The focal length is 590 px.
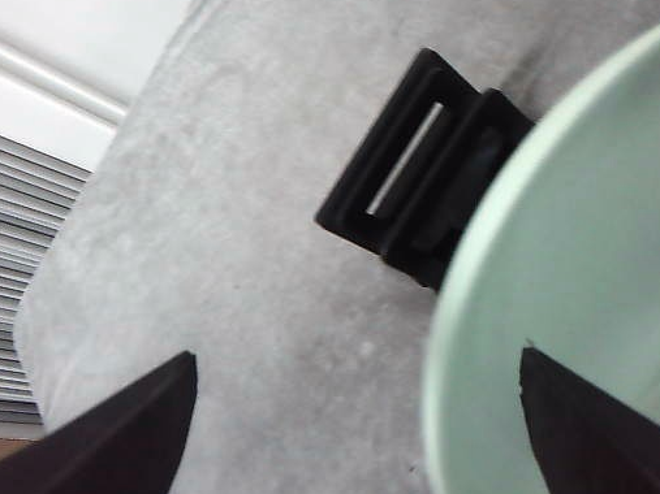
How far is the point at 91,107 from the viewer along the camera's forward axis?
1356 mm

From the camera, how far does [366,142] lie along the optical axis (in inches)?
12.82

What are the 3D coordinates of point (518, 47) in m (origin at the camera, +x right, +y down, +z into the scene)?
(0.122, -0.130, 0.373)

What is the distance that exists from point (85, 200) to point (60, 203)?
0.784 metres

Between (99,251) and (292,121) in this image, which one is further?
(99,251)

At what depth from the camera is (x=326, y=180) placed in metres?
0.459

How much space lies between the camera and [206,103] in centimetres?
60.8

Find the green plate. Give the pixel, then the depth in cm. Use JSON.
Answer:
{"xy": [621, 269], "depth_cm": 17.0}

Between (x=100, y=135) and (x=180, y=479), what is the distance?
1112mm

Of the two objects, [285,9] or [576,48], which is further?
[285,9]

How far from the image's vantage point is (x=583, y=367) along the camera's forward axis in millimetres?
178

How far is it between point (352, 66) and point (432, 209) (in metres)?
0.210

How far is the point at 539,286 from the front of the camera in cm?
15.5

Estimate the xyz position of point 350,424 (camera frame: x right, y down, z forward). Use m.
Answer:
(0.014, 0.114, 0.380)

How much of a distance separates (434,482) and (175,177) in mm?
505

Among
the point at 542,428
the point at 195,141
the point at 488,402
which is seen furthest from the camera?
the point at 195,141

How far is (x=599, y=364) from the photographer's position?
18.2 centimetres

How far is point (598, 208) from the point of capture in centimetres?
15.4
